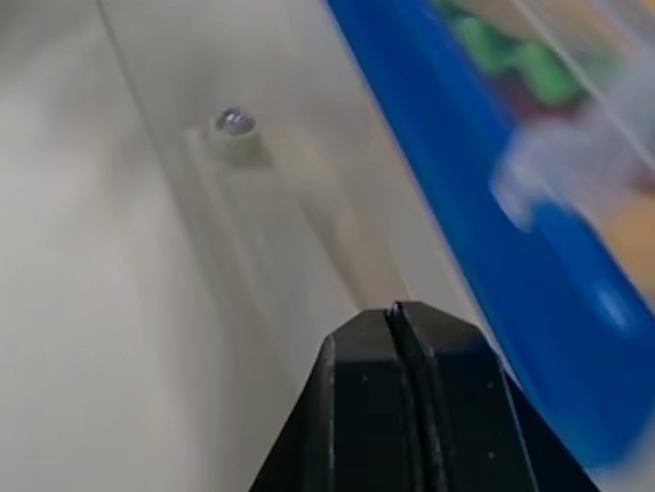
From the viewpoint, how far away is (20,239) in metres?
0.21

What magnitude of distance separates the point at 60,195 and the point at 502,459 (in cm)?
18.6

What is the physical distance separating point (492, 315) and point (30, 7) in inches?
9.65

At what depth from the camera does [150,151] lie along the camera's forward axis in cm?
23.5

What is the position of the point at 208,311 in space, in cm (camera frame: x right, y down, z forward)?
(-2.9, 1.6, 19.4)

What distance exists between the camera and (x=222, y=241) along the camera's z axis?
0.691 feet

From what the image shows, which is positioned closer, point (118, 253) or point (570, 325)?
point (570, 325)

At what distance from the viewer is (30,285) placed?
20.1 cm

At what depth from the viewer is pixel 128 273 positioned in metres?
0.20

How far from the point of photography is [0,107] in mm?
250

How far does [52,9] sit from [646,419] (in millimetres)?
262

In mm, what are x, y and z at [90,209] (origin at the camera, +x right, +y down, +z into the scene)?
(-65, -10, 220)

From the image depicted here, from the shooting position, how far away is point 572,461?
6.5 cm

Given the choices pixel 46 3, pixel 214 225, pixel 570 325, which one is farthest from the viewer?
pixel 46 3

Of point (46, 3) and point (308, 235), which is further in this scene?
point (46, 3)

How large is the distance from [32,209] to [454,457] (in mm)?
183

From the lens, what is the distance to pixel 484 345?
0.08 metres

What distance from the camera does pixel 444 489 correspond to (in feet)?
0.20

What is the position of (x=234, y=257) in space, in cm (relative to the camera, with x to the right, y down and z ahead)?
(-2.4, 0.3, 20.7)

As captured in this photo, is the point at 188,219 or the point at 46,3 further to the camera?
the point at 46,3

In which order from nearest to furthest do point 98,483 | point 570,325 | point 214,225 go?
point 570,325
point 98,483
point 214,225

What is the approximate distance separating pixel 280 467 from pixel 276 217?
150 mm

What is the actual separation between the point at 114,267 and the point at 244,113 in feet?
0.21
